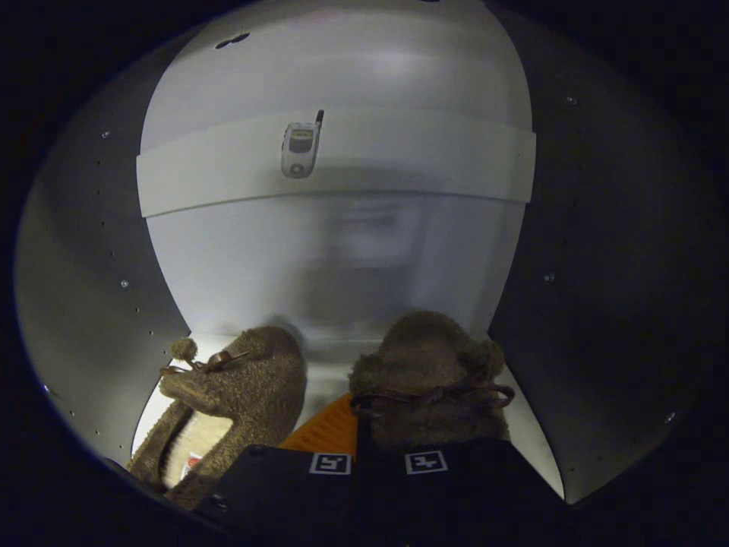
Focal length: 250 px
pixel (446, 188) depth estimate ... 15.8 cm
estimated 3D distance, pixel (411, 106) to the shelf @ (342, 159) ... 6.3 cm
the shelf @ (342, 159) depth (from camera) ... 14.8 cm
